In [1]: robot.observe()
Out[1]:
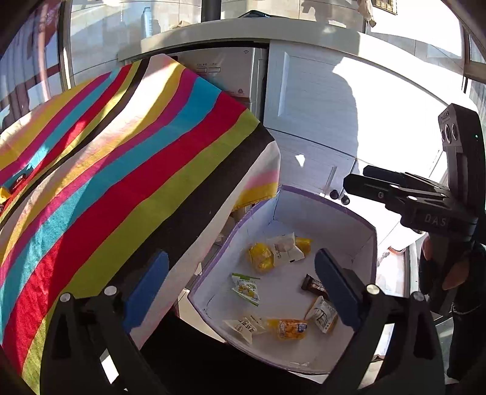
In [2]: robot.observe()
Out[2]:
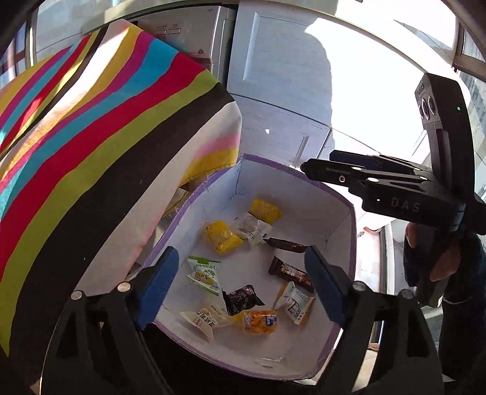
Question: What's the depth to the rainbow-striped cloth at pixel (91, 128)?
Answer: approximately 162 millimetres

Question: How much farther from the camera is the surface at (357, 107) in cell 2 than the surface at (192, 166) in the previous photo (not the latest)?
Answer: 67 millimetres

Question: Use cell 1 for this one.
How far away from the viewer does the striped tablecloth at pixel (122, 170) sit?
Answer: approximately 233 millimetres

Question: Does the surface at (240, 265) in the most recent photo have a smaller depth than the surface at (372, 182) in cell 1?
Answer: no

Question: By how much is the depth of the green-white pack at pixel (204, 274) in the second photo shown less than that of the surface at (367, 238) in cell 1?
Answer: 63 millimetres

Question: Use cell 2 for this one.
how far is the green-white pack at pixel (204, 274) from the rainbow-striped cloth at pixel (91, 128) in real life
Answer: approximately 263 millimetres

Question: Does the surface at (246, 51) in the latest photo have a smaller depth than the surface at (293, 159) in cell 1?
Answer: yes

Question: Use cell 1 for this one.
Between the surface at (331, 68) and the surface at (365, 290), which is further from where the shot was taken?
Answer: the surface at (331, 68)

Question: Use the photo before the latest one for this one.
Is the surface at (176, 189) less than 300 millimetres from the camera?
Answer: yes

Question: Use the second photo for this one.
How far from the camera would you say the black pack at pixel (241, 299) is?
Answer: approximately 270 millimetres

